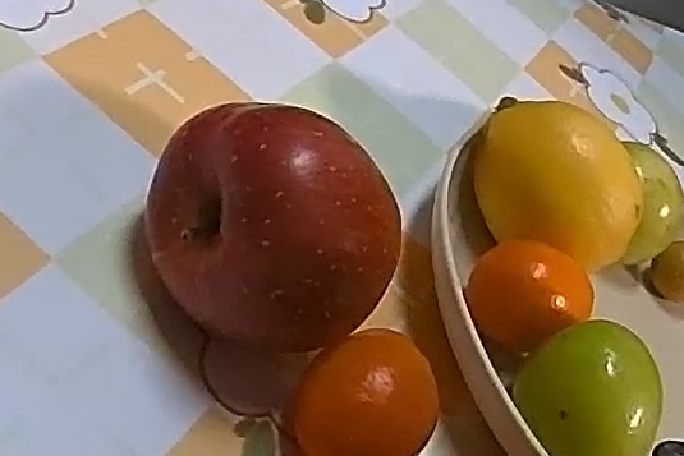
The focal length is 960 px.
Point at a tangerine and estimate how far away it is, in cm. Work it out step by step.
Position in the image: (368, 402)
Opposite edges: (293, 454), (431, 369)
Span in the image = sqrt((431 - 293)^2 + (454 - 369)^2) = 162 px
Real span ≈ 4.2 cm
Distance = focal length * real span / span in the image = 960 * 4.2 / 162 = 24.9 cm
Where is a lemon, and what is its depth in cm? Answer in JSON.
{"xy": [554, 185], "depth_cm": 29.6}
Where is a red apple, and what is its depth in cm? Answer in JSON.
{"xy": [272, 224], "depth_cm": 21.4}
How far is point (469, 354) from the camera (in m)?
0.267
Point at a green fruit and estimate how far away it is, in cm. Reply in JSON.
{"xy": [592, 402], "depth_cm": 25.5}
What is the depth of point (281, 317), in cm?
22.3
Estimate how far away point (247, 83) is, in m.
0.325
